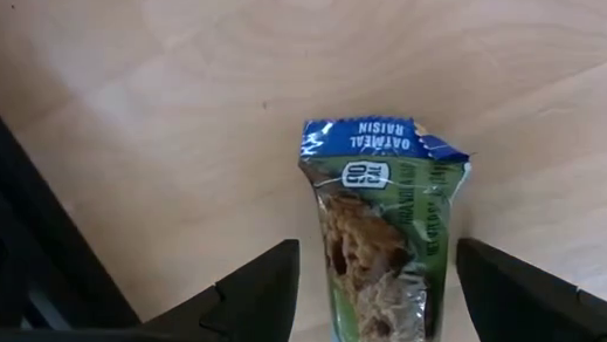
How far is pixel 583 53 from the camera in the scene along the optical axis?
89 millimetres

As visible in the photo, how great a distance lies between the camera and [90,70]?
0.11 meters

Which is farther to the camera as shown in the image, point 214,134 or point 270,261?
point 214,134

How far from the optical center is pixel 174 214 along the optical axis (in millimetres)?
120

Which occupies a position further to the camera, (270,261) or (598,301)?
(270,261)

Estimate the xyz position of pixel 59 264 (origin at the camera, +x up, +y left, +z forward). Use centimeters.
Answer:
(-2.9, 7.7, 12.3)

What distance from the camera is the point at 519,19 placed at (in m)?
0.09

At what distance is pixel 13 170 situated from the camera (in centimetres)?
11.8

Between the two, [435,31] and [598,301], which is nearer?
[598,301]

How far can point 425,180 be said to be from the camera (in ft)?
0.29

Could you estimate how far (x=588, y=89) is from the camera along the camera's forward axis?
0.299 feet

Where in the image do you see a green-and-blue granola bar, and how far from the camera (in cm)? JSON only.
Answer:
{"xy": [383, 197], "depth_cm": 8.8}

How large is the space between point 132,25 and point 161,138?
0.03 m

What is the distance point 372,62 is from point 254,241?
0.208 ft

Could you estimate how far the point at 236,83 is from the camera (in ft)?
0.34

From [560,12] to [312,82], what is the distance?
6.3cm

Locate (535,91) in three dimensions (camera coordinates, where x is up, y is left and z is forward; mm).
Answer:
(20, -59, 93)

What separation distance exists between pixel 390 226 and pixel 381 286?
16 mm
